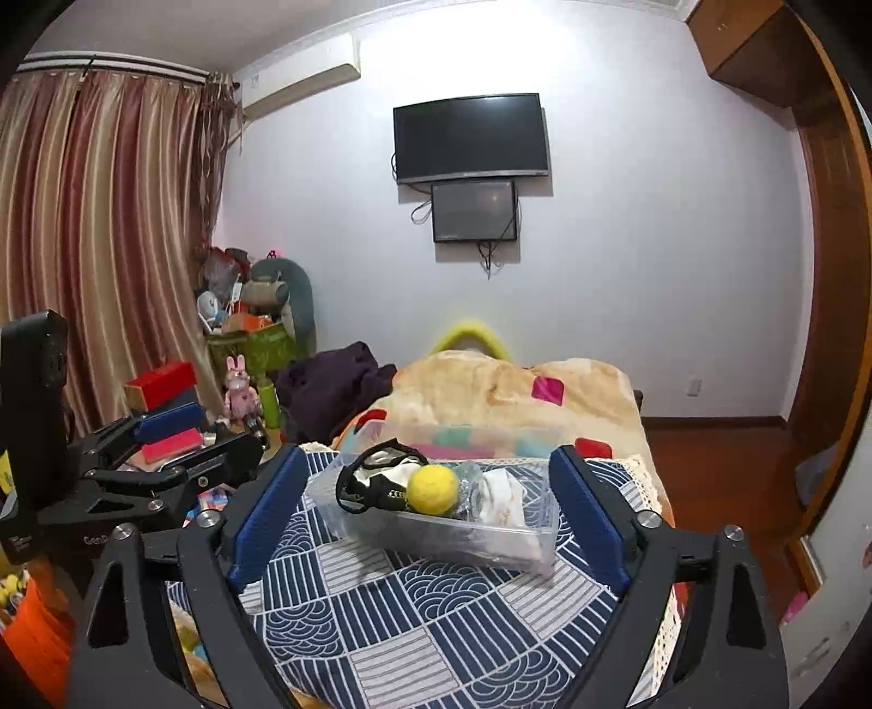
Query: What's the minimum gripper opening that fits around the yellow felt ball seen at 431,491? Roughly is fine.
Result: About 5 cm
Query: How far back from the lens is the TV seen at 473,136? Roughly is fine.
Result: About 130 cm
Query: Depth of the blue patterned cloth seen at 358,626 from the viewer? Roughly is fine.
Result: About 23 cm
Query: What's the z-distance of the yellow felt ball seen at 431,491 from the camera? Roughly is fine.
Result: About 28 cm
